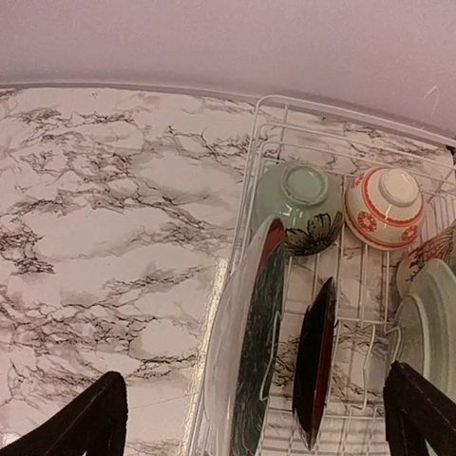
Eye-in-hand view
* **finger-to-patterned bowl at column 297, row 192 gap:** 26.2 cm
